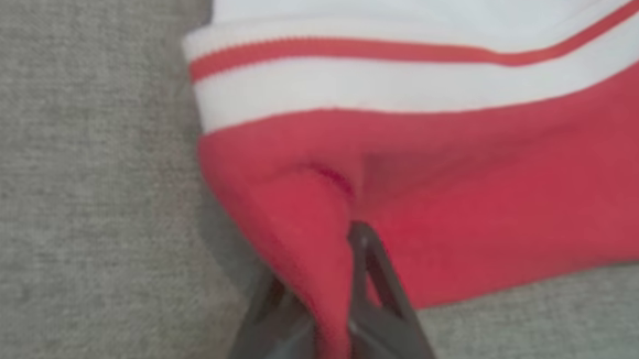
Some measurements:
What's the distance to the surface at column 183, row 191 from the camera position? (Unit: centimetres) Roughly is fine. Maybe 10 cm.
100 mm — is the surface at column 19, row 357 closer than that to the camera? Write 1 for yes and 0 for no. 1
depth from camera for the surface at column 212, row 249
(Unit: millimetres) Looks like 99 mm.
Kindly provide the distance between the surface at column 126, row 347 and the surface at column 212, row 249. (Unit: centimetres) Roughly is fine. ~2 cm
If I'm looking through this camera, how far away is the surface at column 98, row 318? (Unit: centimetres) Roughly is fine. Roughly 9 cm from the viewpoint.
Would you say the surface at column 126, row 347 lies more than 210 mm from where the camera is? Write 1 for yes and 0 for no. 0
